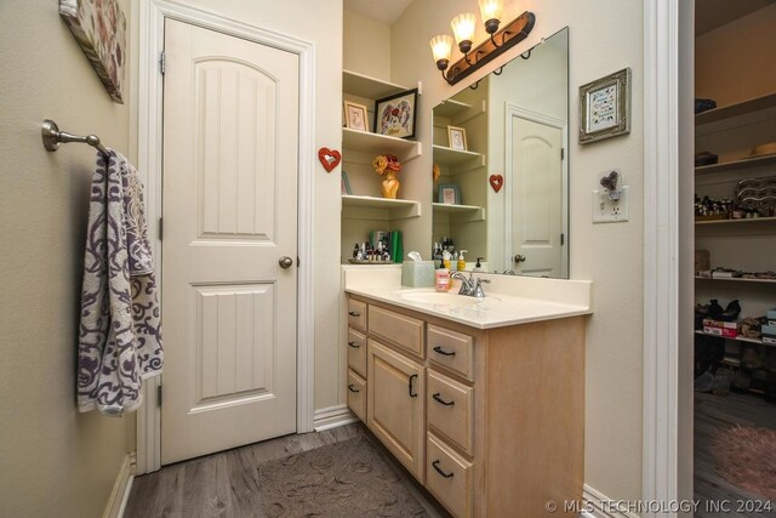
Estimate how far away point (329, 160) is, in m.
1.947
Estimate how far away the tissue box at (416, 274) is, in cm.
201.6
